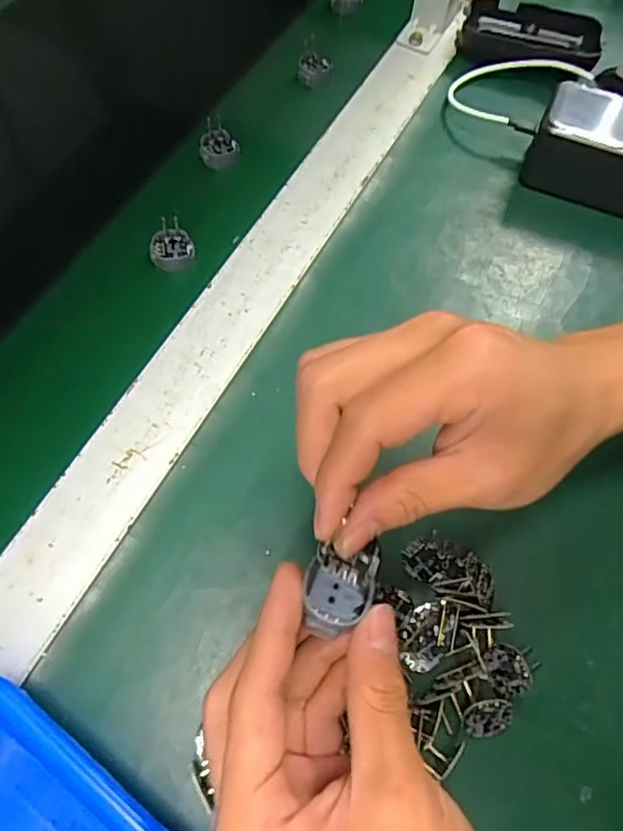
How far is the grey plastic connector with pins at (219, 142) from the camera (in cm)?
44.0
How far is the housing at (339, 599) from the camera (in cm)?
20.7
